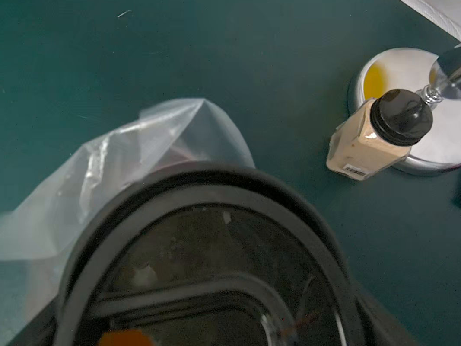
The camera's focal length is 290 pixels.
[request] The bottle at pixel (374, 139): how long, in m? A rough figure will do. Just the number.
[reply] 0.11
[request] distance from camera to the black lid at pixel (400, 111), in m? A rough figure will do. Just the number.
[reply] 0.23
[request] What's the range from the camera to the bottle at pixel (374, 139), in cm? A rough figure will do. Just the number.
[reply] 25
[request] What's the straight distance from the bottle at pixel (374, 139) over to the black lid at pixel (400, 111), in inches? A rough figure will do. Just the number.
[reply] 1
